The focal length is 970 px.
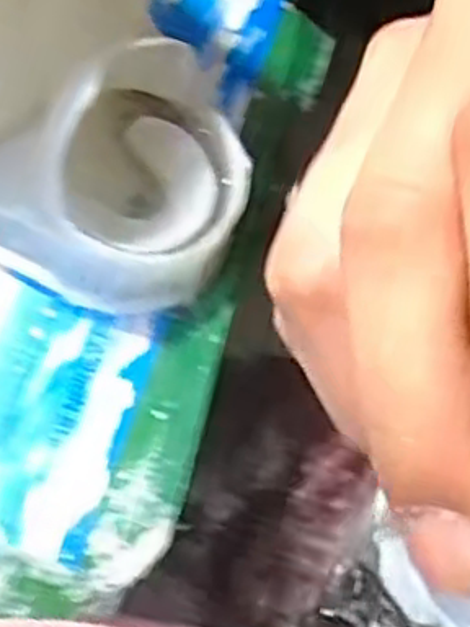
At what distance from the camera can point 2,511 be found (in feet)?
1.276

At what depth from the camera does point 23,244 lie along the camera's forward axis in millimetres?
409

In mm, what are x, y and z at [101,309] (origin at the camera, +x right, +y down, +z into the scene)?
(-58, -2, 424)

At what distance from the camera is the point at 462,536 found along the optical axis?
0.149 m

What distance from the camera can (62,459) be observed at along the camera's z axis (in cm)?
40.7

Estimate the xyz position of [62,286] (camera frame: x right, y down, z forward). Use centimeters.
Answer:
(-7.5, -1.2, 41.8)

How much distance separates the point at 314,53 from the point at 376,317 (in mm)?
410

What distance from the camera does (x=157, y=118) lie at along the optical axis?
0.436 meters

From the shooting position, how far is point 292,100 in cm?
50.9

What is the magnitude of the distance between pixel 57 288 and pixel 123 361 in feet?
0.141

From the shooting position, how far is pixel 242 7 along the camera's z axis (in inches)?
20.55

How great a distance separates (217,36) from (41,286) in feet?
0.580

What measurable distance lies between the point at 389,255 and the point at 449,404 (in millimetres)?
23

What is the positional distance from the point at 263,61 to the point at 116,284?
17.0 centimetres

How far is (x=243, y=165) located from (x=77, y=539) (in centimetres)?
16.3

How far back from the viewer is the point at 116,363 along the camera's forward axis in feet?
1.401

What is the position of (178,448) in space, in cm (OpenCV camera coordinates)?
(-2.3, 5.3, 40.2)

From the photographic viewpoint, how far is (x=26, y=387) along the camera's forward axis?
41.5cm
